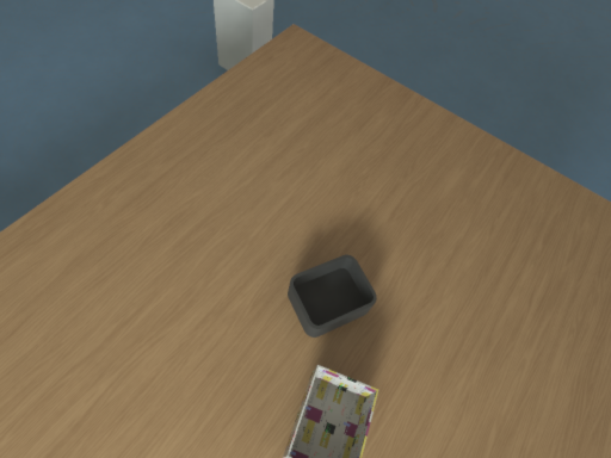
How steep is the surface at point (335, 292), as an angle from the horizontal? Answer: 0°
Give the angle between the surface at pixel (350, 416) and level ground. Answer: 0°
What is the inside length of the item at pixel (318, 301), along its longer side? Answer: 11.1 centimetres
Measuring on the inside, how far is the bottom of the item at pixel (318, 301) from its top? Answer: 4.2 centimetres
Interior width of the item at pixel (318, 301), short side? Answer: 8.5 centimetres
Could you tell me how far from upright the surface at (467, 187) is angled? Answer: 90°
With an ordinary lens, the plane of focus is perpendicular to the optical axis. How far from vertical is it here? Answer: 59°
